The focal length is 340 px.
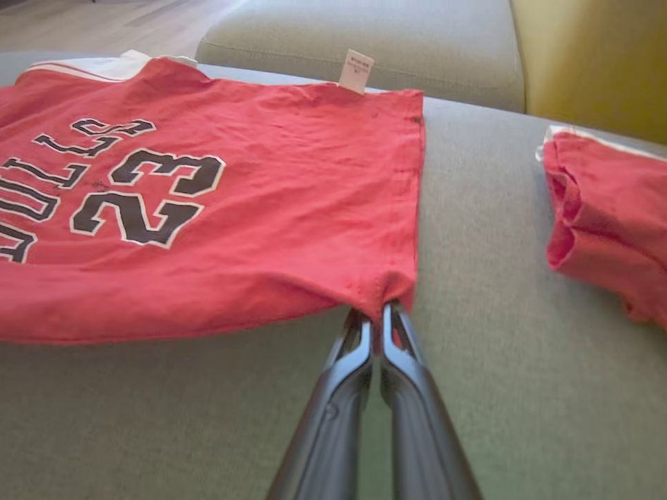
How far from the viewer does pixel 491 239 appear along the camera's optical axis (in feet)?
0.726

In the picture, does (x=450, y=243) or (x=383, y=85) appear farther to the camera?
(x=383, y=85)

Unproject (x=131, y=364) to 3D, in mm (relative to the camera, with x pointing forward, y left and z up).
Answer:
(186, 106, -60)

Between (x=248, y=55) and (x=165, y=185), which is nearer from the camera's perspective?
(x=165, y=185)

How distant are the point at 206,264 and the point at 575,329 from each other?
0.210m

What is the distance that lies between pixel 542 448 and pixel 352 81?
318mm

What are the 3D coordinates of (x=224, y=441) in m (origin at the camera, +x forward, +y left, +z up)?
(0.160, 0.051, -0.090)

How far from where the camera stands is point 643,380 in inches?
6.13

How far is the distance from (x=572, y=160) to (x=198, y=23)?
2.063 m

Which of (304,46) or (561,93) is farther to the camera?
(304,46)

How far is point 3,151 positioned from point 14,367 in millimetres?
177

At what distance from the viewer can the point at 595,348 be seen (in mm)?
168

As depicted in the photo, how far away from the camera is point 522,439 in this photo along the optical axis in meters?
0.146

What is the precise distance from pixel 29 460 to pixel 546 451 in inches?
9.67

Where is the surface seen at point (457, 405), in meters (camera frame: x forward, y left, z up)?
(0.158, -0.061, -0.077)

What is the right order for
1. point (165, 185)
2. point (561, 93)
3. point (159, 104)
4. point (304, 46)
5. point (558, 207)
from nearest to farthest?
point (558, 207) → point (165, 185) → point (159, 104) → point (561, 93) → point (304, 46)

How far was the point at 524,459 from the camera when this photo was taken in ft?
0.462

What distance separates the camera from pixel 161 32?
5.649ft

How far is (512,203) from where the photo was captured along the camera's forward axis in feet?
0.806

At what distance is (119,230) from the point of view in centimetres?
22.5

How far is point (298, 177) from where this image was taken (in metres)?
0.252

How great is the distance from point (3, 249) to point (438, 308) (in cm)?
25.7

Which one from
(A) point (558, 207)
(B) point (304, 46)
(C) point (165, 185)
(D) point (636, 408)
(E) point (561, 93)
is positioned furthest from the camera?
(B) point (304, 46)
